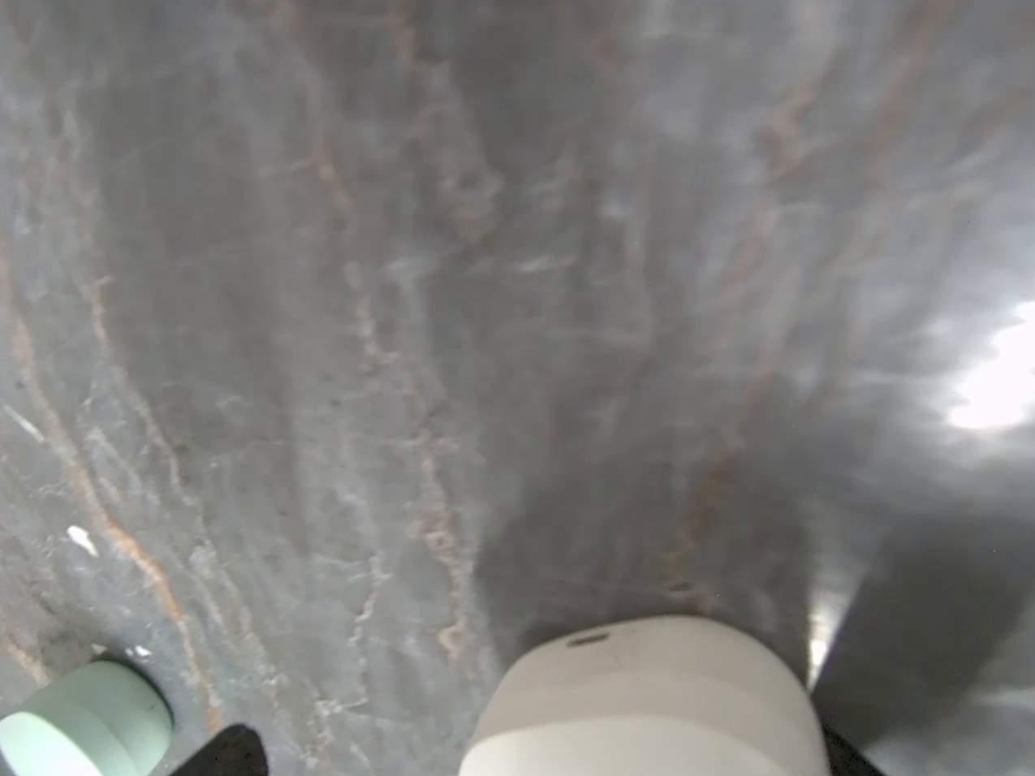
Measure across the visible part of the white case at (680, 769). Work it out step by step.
Actual size ≈ 5.6 cm
Edges: (459, 769), (829, 769)
Size in pixels = 829 − 459 = 370 px
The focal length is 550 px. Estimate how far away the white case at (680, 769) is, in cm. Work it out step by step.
Distance from the camera = focal length × actual size ÷ size in pixels = 550 × 5.6 ÷ 370 = 8.3 cm
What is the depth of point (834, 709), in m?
0.090
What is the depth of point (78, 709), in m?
0.159
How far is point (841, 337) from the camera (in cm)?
6.8
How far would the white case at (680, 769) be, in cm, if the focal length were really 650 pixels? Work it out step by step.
Distance from the camera = focal length × actual size ÷ size in pixels = 650 × 5.6 ÷ 370 = 9.8 cm
